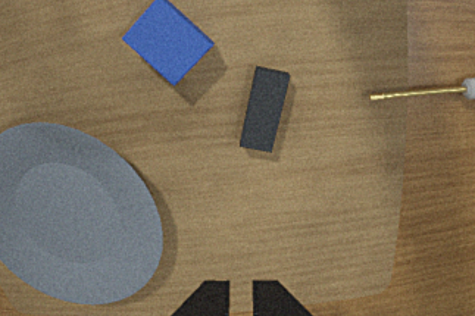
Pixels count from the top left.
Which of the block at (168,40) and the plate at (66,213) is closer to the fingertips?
block

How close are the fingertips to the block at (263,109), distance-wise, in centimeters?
14.4

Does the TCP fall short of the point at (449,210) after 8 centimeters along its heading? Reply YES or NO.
YES

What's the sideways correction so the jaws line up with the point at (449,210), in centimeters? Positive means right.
18.6

